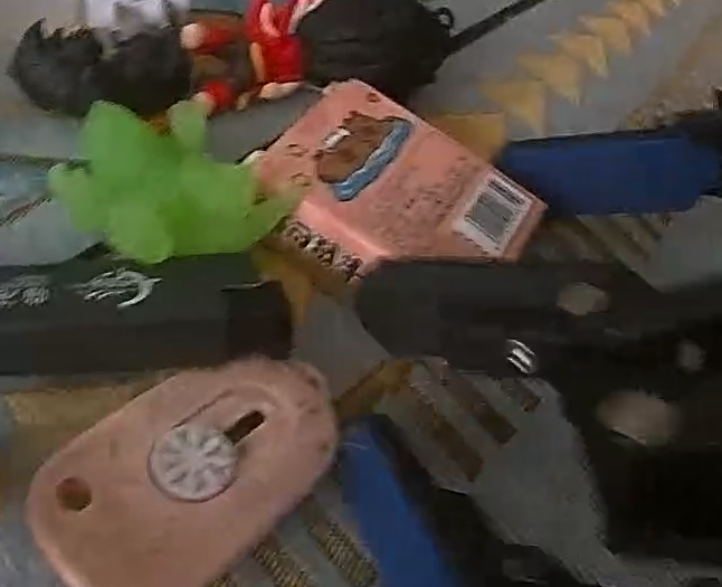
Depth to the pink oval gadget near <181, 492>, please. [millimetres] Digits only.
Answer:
109
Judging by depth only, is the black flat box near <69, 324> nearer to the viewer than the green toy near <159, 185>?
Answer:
Yes
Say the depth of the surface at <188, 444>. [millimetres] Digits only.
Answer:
114
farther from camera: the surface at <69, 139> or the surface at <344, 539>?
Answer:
surface at <69, 139>
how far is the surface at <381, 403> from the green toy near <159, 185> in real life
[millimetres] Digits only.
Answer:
63
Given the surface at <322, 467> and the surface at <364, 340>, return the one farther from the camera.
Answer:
surface at <364, 340>
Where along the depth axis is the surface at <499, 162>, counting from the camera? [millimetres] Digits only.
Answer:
172
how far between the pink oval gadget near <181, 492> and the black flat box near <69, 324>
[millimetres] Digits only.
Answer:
35
